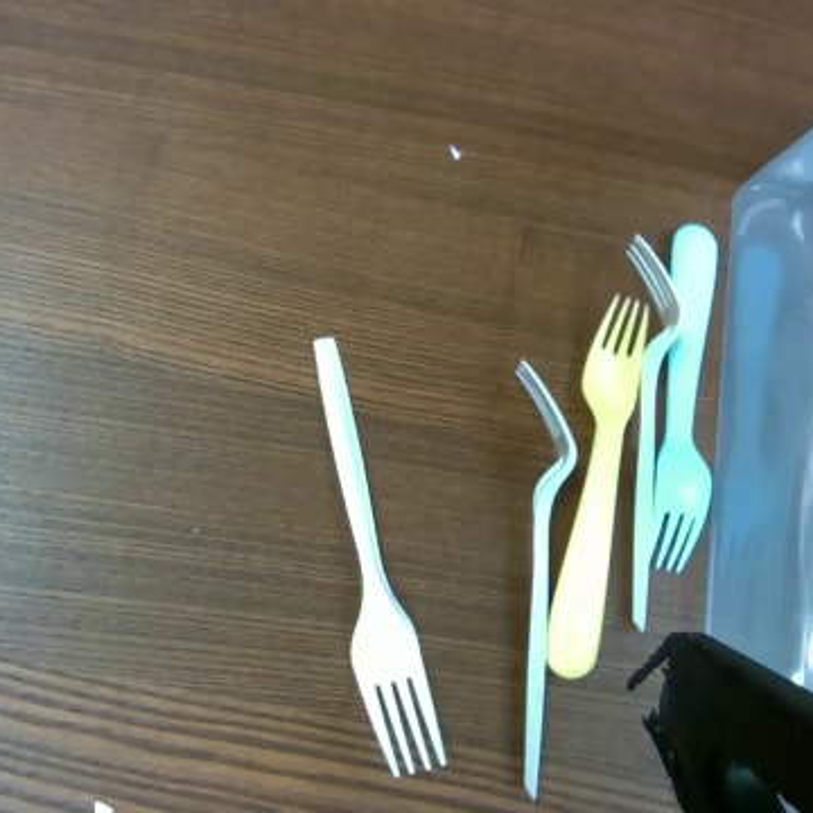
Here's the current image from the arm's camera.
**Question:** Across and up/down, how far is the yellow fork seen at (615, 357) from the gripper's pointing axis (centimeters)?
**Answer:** right by 12.9 centimeters, down by 4.8 centimeters

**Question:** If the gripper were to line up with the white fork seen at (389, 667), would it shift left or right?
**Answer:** right

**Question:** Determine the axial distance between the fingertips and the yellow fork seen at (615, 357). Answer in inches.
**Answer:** approx. 8.8 inches

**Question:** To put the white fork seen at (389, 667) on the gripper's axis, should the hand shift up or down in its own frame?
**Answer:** down

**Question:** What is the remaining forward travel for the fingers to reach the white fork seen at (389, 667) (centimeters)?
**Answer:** approx. 13.5 centimeters

